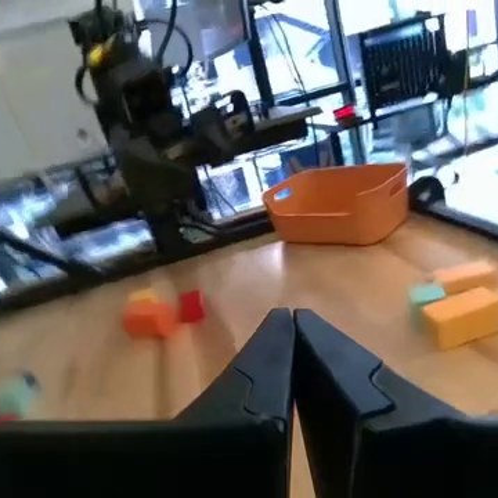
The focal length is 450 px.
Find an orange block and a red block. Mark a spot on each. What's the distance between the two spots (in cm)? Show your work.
Orange block: at (464, 317), depth ~ 36.4 cm
Red block: at (191, 298), depth ~ 56.7 cm
Offset across the image ~ 24.8 cm
Depth offset = 56.7 - 36.4 = 20.3 cm
Straight-line distance = sqrt(offset across the image**2 + depth offset**2) = sqrt(24.8**2 + 20.3**2) = 32.0 cm
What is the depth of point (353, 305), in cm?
47.9
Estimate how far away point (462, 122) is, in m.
3.605
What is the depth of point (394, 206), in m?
0.611
